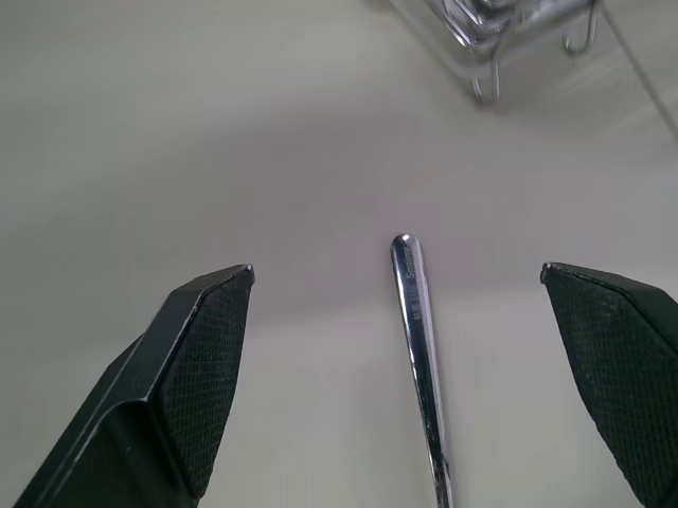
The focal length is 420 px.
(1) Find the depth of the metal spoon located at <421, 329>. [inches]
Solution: 6.1 in.
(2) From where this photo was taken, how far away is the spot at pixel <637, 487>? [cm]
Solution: 6.9 cm.
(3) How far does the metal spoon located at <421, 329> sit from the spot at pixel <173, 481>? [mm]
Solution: 108 mm.
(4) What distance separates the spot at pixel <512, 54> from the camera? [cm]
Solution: 17.5 cm.
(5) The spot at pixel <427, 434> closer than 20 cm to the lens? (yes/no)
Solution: Yes.
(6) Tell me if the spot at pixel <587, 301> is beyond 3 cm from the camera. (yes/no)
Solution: Yes.
